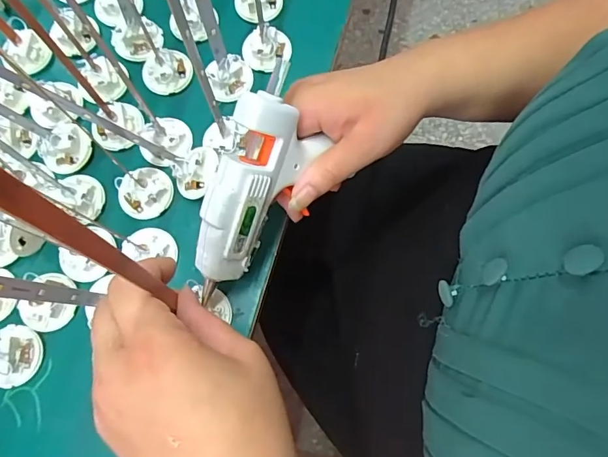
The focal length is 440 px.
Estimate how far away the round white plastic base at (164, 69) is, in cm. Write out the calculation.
Edges: (142, 71), (193, 71)
Physical size ≈ 3.9 cm
Size in the image = 193 - 142 = 51 px
Depth = focal length · physical size / size in the image = 440 · 3.9 / 51 = 33.6 cm
